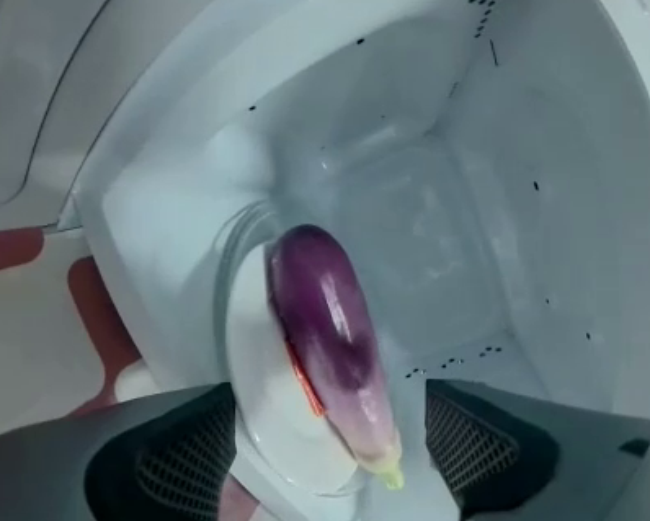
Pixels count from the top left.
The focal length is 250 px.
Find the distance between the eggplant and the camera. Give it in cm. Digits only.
11.1
